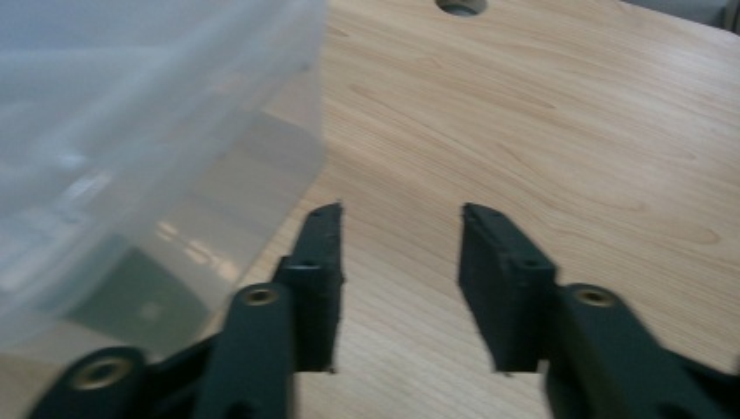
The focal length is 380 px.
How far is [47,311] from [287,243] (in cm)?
12.2

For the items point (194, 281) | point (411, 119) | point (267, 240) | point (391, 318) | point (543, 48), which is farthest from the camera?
point (543, 48)

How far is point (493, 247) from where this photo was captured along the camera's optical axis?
7.9cm

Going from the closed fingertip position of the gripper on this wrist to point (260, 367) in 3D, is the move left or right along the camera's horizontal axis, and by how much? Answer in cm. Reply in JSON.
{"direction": "left", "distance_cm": 2.4}

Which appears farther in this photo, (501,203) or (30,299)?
(501,203)

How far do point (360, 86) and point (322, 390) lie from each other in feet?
0.694

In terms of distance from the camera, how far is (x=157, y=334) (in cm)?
16.2

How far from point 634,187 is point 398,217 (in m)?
0.158

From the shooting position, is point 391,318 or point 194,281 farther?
point 391,318

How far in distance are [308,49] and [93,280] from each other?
11.9 cm

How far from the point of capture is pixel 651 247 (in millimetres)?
223

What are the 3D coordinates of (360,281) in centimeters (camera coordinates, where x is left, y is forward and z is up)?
(0.5, 20.6, -3.9)

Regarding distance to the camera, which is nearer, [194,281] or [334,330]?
[334,330]

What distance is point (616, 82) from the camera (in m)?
0.302

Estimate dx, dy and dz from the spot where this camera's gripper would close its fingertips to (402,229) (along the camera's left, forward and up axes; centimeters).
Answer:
(-1.1, 11.1, -0.5)

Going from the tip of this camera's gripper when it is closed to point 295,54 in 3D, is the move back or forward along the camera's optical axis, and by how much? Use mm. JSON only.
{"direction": "forward", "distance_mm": 46}

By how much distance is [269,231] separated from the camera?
0.706 ft

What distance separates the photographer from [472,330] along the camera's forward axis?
19.4cm

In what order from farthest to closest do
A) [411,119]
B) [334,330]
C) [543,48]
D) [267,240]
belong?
[543,48]
[411,119]
[267,240]
[334,330]

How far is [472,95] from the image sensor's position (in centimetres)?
28.9

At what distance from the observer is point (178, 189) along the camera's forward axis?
132mm

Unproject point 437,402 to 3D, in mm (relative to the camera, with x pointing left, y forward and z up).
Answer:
(-32, 176, -90)

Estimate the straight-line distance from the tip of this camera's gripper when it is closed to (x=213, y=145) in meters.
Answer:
0.076

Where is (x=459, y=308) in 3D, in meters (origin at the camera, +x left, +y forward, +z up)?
(-0.048, 0.200, -0.052)

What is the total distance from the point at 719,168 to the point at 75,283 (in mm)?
360

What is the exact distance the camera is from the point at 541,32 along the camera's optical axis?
13.23 inches

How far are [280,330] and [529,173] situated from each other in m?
0.228
